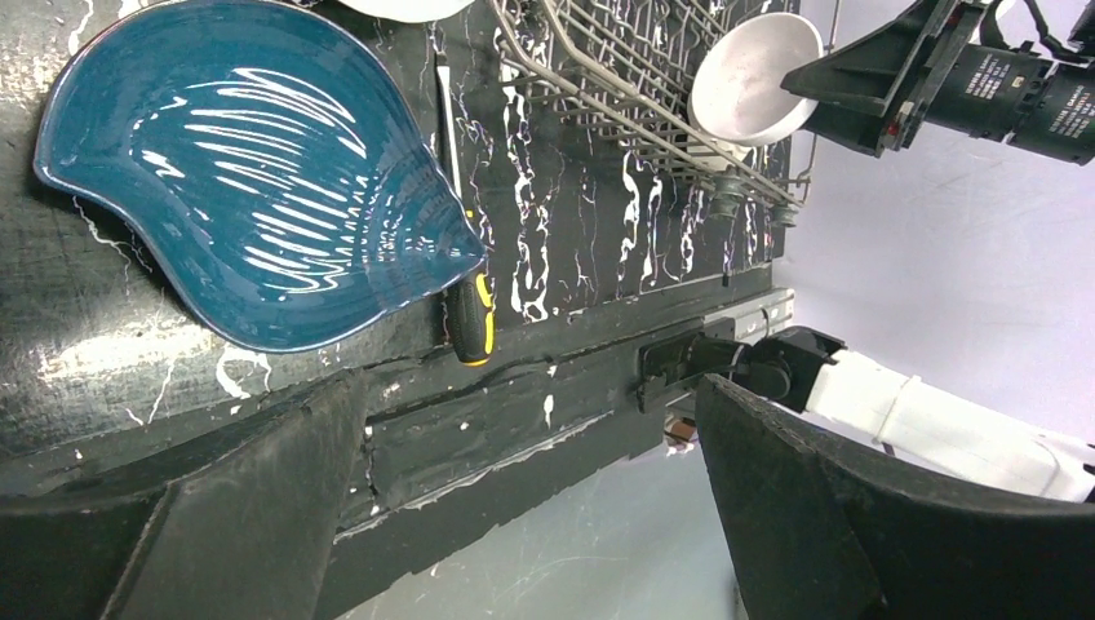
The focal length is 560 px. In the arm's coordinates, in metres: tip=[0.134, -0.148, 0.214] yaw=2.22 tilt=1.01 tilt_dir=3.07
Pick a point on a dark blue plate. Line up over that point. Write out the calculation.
Dark blue plate: pixel (230, 129)
Going straight down, the gripper lands at: (261, 303)
Gap right in the image ≈ -0.004 m
Gap up in the image ≈ 0.081 m
Image right, in the arm's axes = (cos(yaw), sin(yaw)) = (cos(2.22), sin(2.22)) = (-0.605, 0.797)
Image up, in the arm's axes = (-sin(yaw), cos(yaw)) = (-0.797, -0.605)
Move = gap right × image right + gap up × image up = -0.004 × (-0.605, 0.797) + 0.081 × (-0.797, -0.605) = (-0.062, -0.052) m
Target = tip + move = (0.134, -0.148) + (-0.062, -0.052) = (0.072, -0.200) m
Length of the move = √((-0.062)² + (-0.052)²) = 0.081 m
Lined up already (within 0.02 m)? 0.081 ≥ 0.02, so no
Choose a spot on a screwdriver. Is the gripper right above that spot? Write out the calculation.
Screwdriver: pixel (469, 302)
Going straight down, the gripper lands at: (261, 303)
Gap right in the image ≈ 0.128 m
Gap up in the image ≈ -0.015 m
Image right, in the arm's axes = (cos(yaw), sin(yaw)) = (cos(2.22), sin(2.22)) = (-0.605, 0.797)
Image up, in the arm's axes = (-sin(yaw), cos(yaw)) = (-0.797, -0.605)
Move = gap right × image right + gap up × image up = 0.128 × (-0.605, 0.797) + (-0.015) × (-0.797, -0.605) = (-0.065, 0.111) m
Target = tip + move = (0.134, -0.148) + (-0.065, 0.111) = (0.069, -0.037) m
Length of the move = √((-0.065)² + 0.111²) = 0.129 m
Lined up (within 0.02 m)? 0.129 ≥ 0.02, so no
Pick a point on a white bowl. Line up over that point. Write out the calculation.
White bowl: pixel (743, 109)
Going straight down, the gripper lands at: (261, 303)
Gap right in the image ≈ 0.378 m
Gap up in the image ≈ 0.130 m
Image right, in the arm's axes = (cos(yaw), sin(yaw)) = (cos(2.22), sin(2.22)) = (-0.605, 0.797)
Image up, in the arm's axes = (-sin(yaw), cos(yaw)) = (-0.797, -0.605)
Move = gap right × image right + gap up × image up = 0.378 × (-0.605, 0.797) + 0.130 × (-0.797, -0.605) = (-0.332, 0.223) m
Target = tip + move = (0.134, -0.148) + (-0.332, 0.223) = (-0.198, 0.075) m
Length of the move = √((-0.332)² + 0.223²) = 0.400 m
Lined up already (within 0.02 m)? 0.400 ≥ 0.02, so no
